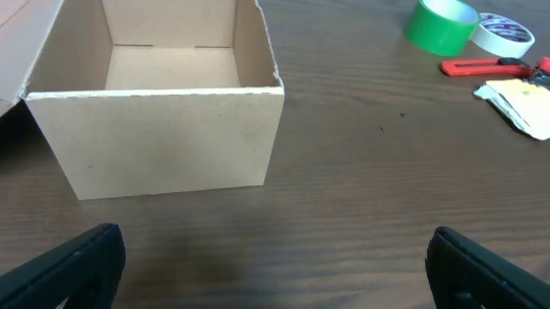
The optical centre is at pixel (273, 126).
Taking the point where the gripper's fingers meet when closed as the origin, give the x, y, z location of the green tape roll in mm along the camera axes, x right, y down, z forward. (221, -167, 328)
